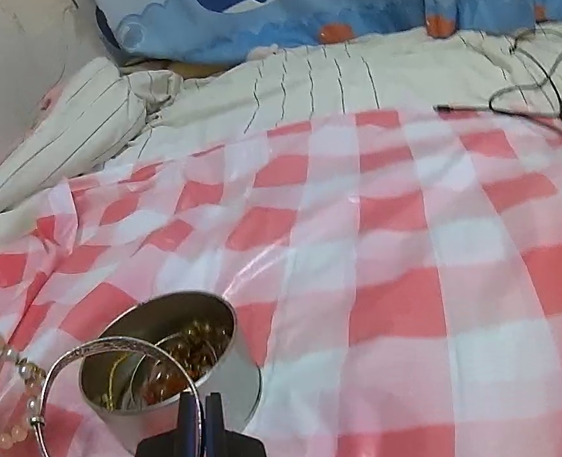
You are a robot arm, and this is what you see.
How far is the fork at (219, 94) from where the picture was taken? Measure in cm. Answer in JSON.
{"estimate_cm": null}
Can the camera see the sheet right now? Answer in JSON.
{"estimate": true}
